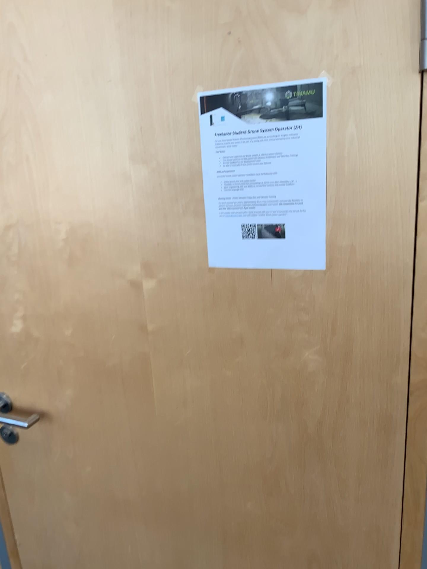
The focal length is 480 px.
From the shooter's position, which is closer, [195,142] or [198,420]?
[195,142]

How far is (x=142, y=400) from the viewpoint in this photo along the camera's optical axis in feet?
3.29

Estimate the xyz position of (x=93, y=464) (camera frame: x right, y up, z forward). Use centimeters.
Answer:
(-28, -43, 111)

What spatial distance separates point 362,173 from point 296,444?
510 millimetres

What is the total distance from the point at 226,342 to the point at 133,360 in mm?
214

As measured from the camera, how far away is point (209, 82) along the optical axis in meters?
0.78

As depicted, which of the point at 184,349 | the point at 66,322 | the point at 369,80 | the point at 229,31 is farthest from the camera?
the point at 66,322

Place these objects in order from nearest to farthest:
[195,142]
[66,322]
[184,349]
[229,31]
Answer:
[229,31] → [195,142] → [184,349] → [66,322]

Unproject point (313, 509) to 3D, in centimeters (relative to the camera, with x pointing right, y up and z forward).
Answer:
(20, -45, 92)

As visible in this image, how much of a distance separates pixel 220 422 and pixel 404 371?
1.21 feet

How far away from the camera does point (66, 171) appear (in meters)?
0.92

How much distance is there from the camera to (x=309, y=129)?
0.74 metres

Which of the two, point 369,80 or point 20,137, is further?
point 20,137

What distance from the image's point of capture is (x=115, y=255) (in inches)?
36.7

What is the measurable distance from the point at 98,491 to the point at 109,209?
0.68 meters

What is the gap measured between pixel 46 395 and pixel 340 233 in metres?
0.76

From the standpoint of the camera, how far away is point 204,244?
2.81 ft

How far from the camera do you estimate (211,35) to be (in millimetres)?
754

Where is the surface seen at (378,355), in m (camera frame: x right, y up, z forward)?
(0.28, -0.13, 0.80)

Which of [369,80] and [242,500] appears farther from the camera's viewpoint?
[242,500]

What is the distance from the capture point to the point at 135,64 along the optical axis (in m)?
0.82

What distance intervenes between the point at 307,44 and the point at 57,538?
1.29 meters

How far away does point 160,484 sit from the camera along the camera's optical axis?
104cm
